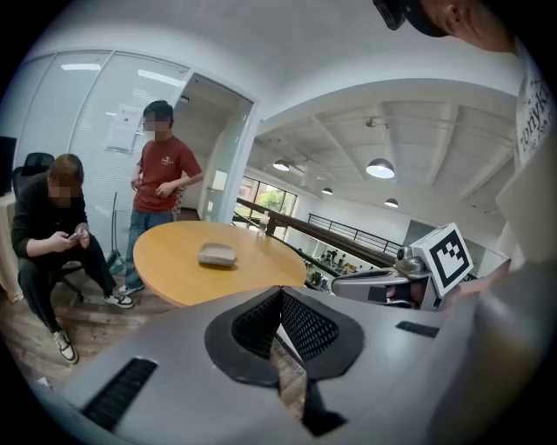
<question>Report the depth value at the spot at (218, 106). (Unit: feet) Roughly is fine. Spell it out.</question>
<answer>Nine feet</answer>
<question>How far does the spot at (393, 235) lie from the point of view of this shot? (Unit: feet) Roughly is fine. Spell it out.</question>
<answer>Fourteen feet</answer>
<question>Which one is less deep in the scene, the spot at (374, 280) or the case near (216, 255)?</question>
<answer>The spot at (374, 280)</answer>
